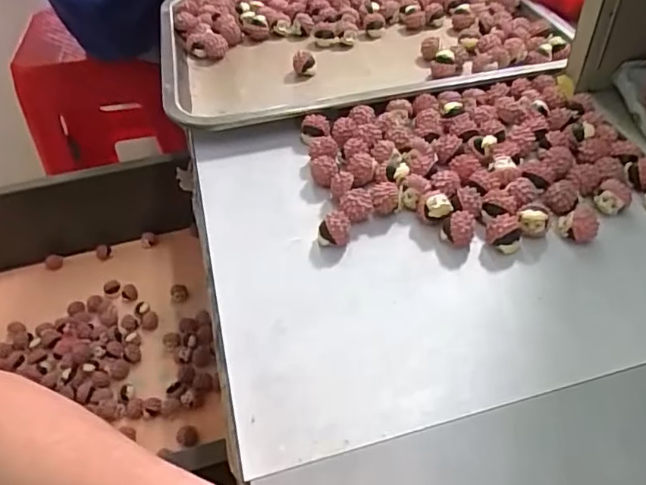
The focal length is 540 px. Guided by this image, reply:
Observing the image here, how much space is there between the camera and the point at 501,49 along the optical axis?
1.447 ft

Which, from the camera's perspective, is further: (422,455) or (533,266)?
(533,266)

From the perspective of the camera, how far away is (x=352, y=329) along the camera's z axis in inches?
11.19

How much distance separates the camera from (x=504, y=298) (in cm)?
29.2

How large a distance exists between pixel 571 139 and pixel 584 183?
0.042 meters

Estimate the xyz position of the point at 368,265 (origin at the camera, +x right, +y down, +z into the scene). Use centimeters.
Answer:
(2.7, 1.3, 31.8)

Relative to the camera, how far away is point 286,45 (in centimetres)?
50.1

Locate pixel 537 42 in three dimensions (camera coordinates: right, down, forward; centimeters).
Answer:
(18.3, -16.9, 44.6)

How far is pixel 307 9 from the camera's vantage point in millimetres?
553

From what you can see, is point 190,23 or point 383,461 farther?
point 190,23

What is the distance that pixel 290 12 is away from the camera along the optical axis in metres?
0.552

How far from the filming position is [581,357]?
265mm

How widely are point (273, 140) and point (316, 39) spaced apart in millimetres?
157

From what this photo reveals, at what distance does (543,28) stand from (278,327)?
1.182 ft

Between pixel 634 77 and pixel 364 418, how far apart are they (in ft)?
1.047

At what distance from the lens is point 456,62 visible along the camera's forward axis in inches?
17.45

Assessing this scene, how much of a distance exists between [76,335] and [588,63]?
0.609m

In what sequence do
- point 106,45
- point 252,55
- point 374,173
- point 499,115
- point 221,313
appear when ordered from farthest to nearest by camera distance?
point 106,45, point 252,55, point 499,115, point 374,173, point 221,313

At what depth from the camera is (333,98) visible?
1.344ft

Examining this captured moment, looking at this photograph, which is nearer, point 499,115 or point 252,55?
point 499,115

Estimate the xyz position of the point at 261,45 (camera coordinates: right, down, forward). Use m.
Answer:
(-0.059, -0.188, 0.510)

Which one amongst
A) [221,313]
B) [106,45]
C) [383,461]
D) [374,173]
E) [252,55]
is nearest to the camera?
[383,461]

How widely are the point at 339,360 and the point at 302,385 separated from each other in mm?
22
